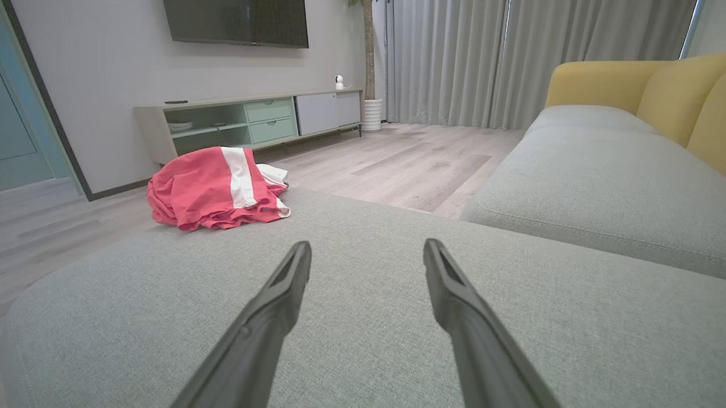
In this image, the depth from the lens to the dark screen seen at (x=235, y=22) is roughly seven feet.
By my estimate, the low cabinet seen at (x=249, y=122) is seven feet from the camera.
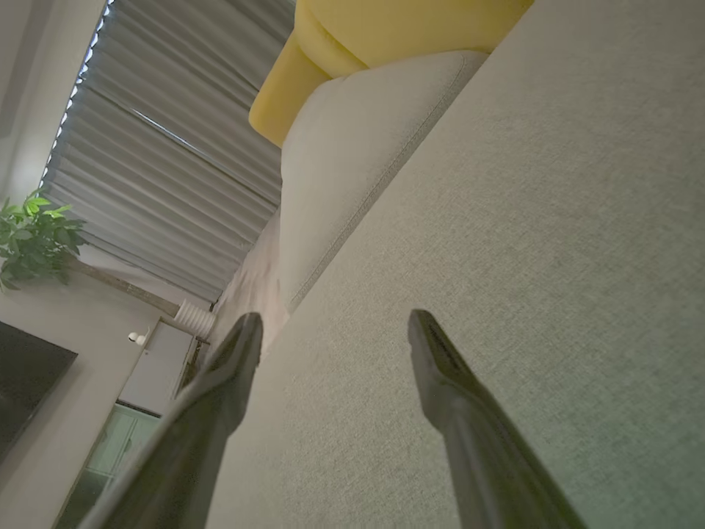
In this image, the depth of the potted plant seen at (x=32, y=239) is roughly nine feet.
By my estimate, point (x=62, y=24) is nine feet from the camera.
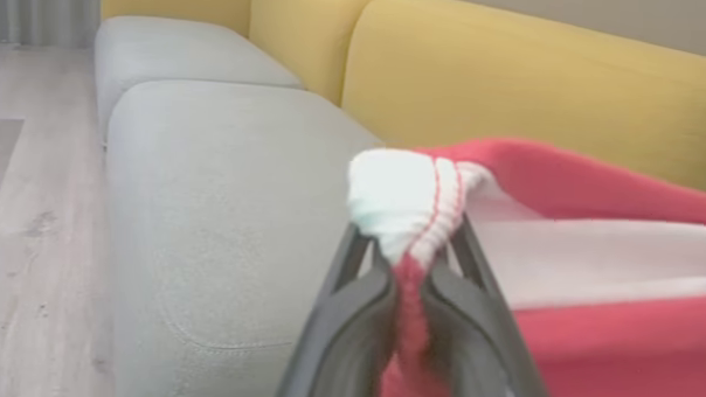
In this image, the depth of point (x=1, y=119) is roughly seven feet.
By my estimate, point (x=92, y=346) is four feet from the camera.
